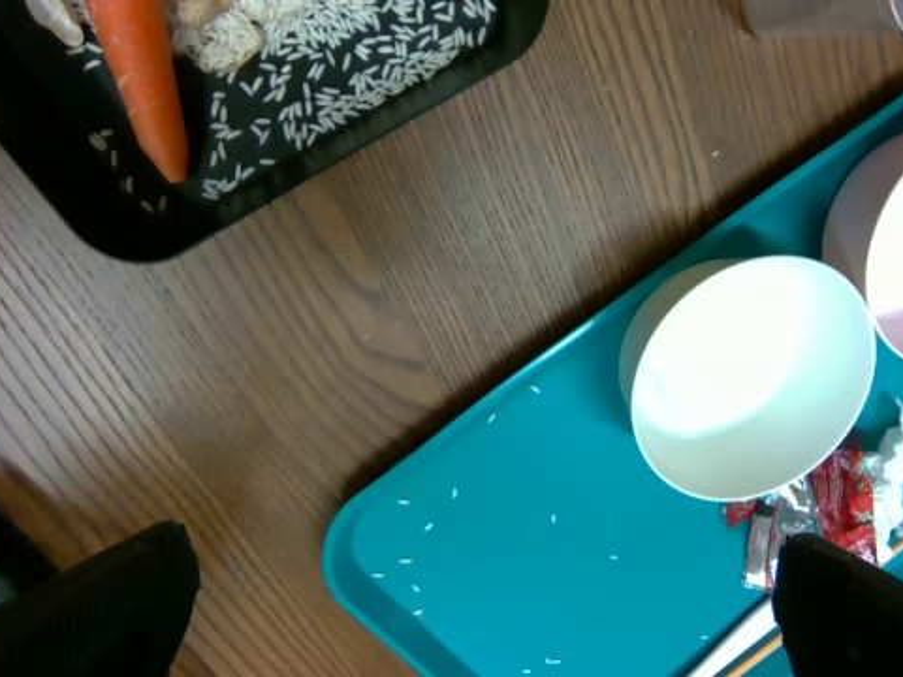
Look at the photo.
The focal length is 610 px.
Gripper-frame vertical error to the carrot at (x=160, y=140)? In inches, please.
Up by 1.6 in.
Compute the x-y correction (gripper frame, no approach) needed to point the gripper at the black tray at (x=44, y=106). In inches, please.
Left by 6.4 in and up by 2.0 in.
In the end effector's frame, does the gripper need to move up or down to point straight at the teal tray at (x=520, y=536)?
Down.
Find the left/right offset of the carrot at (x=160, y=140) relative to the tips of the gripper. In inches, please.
Left by 4.7 in.
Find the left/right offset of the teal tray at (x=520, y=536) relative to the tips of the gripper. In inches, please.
Right by 0.7 in.
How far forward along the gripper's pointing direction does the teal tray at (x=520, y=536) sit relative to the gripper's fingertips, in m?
0.180 m.
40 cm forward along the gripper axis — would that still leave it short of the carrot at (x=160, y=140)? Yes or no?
No.
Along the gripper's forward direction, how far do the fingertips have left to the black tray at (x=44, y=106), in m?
0.166 m.
